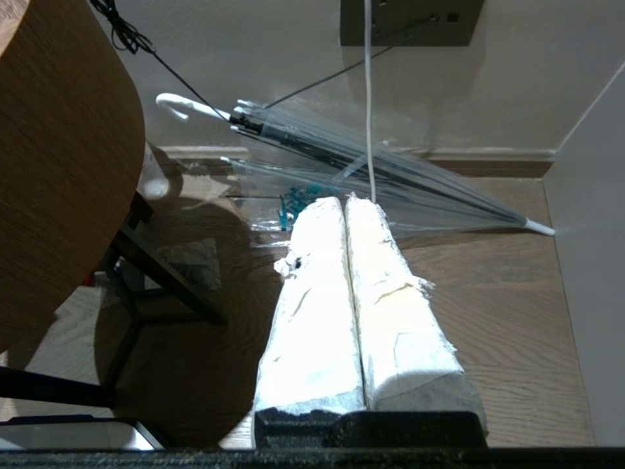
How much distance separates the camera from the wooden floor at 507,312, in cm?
The camera is 71.4 centimetres from the wooden floor at 507,312.
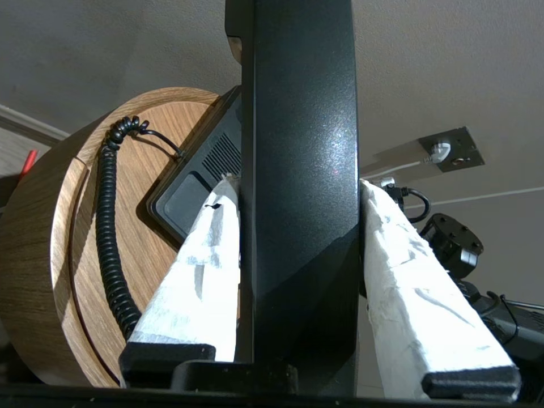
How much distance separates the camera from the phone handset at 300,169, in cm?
The camera is 10.1 centimetres from the phone handset at 300,169.
